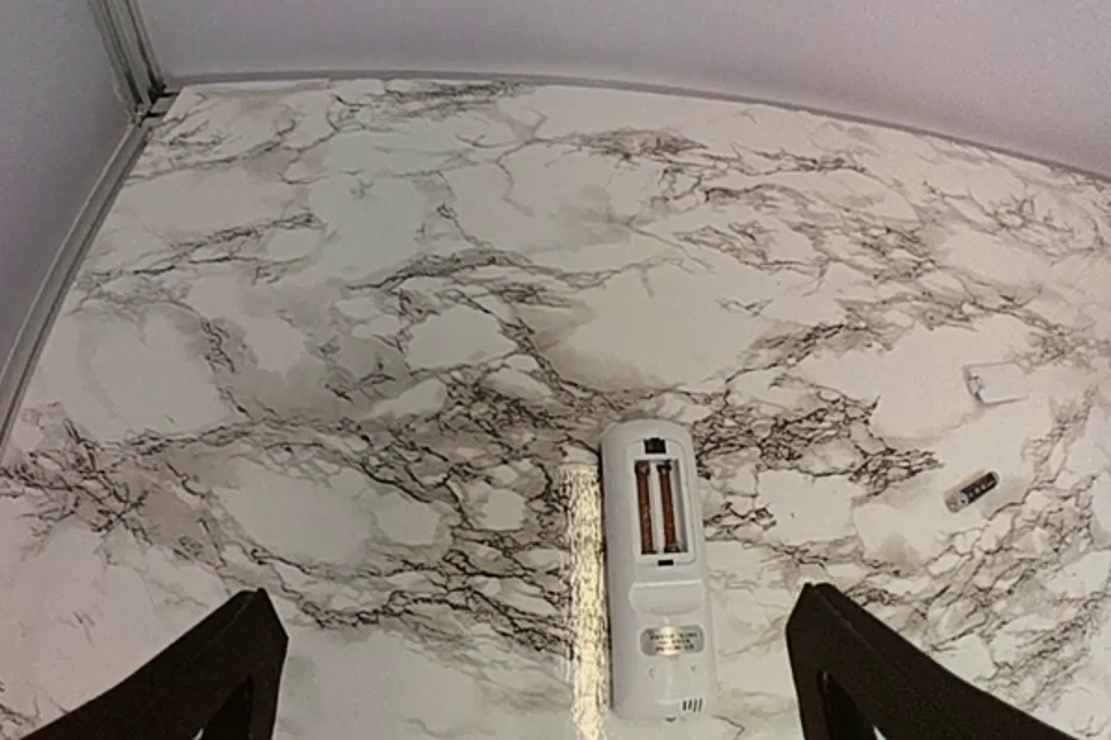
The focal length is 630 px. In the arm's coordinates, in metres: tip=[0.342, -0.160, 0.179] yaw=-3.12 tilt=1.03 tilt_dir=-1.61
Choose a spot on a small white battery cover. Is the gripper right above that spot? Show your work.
Small white battery cover: at (995, 382)
Going straight down, the gripper lands at: (501, 669)
Offset right in the image ~ 0.325 m
Offset up in the image ~ 0.139 m
Image right, in the arm's axes = (cos(yaw), sin(yaw)) = (cos(-3.12), sin(-3.12)) = (-1.000, -0.022)
Image up, in the arm's axes = (-sin(yaw), cos(yaw)) = (0.022, -1.000)
Move = offset right * image right + offset up * image up = 0.325 * (-1.000, -0.022) + 0.139 * (0.022, -1.000) = (-0.322, -0.146) m
Target = tip + move = (0.342, -0.160) + (-0.322, -0.146) = (0.020, -0.306) m
Length of the move = sqrt((-0.322)**2 + (-0.146)**2) = 0.354 m
Lined up (within 0.02 m)? 0.354 >= 0.02, so no
